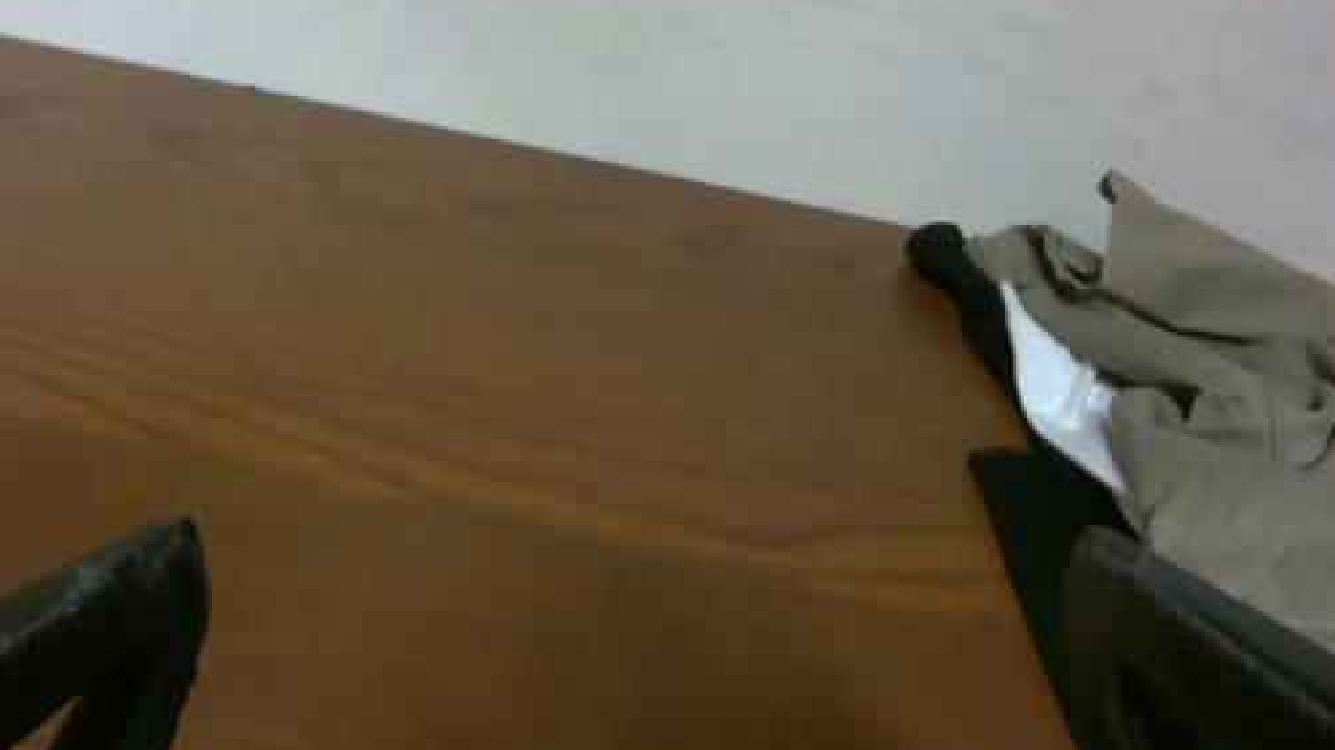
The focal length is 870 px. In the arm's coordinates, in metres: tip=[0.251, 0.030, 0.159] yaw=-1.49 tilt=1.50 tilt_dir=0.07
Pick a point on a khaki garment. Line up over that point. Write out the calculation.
Khaki garment: at (1304, 456)
Where the gripper would land: below the image
Error right in the image ≈ 0.271 m
Error up in the image ≈ 0.191 m
Image right, in the arm's axes = (cos(yaw), sin(yaw)) = (cos(-1.49), sin(-1.49)) = (0.081, -0.997)
Image up, in the arm's axes = (-sin(yaw), cos(yaw)) = (0.997, 0.081)
Move = error right × image right + error up × image up = 0.271 × (0.081, -0.997) + 0.191 × (0.997, 0.081) = (0.212, -0.255) m
Target = tip + move = (0.251, 0.030) + (0.212, -0.255) = (0.463, -0.225) m
Distance to move = √(0.212² + (-0.255)²) = 0.332 m
Already lined up (within 0.02 m)? 0.332 ≥ 0.02, so no
